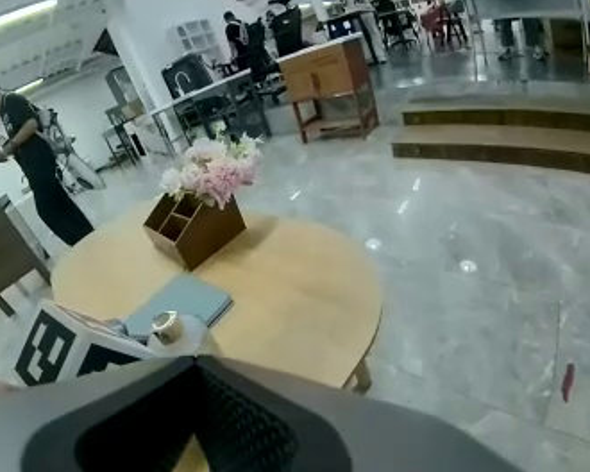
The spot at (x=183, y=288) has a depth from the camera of 17 in.
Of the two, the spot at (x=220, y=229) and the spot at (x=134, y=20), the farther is the spot at (x=134, y=20).
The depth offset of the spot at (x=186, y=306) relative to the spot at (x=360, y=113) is -61 in.
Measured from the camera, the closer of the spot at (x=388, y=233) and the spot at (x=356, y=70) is the spot at (x=388, y=233).
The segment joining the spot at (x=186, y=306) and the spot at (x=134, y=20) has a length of 187 in.
